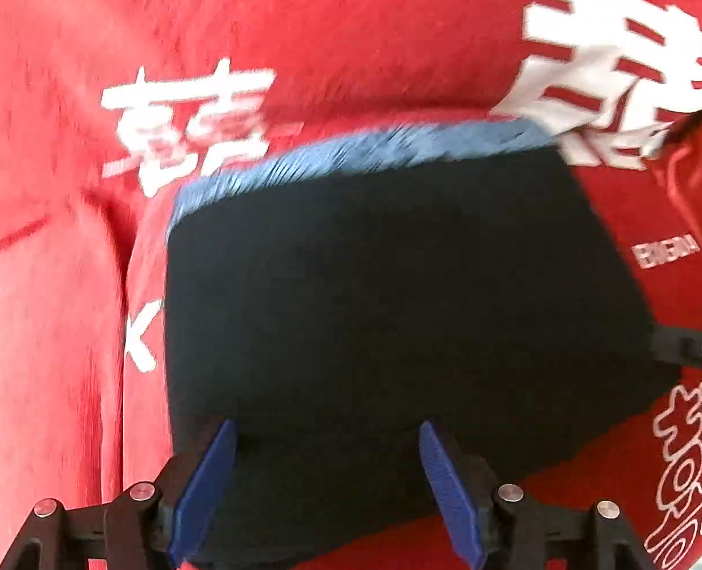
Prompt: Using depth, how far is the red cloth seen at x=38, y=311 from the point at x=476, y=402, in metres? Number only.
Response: 0.349

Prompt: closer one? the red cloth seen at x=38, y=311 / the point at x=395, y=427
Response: point at x=395, y=427

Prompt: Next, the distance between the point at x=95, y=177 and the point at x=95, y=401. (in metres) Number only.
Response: 0.220

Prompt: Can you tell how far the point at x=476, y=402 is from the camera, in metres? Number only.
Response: 0.129

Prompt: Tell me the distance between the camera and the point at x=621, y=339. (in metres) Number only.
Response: 0.142

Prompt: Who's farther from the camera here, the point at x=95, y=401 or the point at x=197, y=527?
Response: point at x=95, y=401

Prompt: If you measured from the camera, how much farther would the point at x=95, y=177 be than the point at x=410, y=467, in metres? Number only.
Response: 0.155

